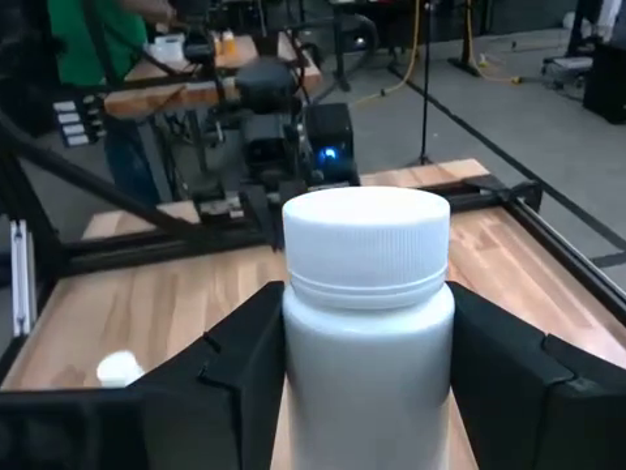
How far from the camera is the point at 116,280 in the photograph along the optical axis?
2.113 feet

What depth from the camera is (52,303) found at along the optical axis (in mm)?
613

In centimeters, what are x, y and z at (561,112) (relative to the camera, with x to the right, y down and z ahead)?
(194.5, -95.5, 320.7)

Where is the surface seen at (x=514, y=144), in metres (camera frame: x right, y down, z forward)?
(1.370, -0.616, 2.809)

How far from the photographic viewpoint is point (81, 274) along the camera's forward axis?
0.664 meters

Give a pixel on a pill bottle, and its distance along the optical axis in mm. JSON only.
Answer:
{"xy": [367, 307], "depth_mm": 79}

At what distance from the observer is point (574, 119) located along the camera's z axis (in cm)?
306.6

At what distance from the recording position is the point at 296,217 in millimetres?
82

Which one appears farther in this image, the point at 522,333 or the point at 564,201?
the point at 564,201

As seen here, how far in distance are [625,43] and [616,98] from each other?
370 mm

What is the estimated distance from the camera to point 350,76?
4410mm

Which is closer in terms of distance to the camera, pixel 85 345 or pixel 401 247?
pixel 401 247

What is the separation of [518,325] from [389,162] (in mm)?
2728

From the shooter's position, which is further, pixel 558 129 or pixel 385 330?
pixel 558 129

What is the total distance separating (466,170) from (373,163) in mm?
1951

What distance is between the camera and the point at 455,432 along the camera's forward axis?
0.400 metres

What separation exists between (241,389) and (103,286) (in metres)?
0.647

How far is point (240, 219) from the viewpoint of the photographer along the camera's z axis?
71.0 centimetres
